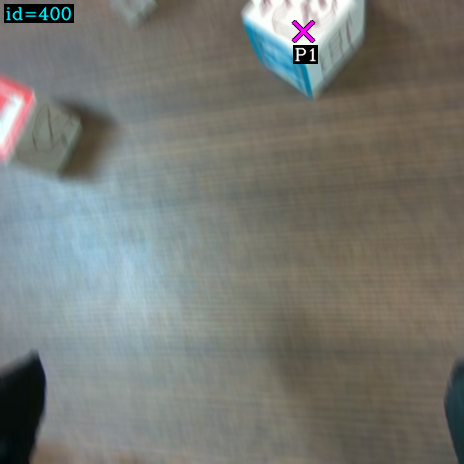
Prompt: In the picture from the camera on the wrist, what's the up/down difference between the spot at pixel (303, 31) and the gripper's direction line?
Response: 0.074 m up.

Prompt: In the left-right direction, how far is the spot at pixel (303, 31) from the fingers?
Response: 0.019 m right.

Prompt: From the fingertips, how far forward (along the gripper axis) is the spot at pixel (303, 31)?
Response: Approx. 0.080 m.

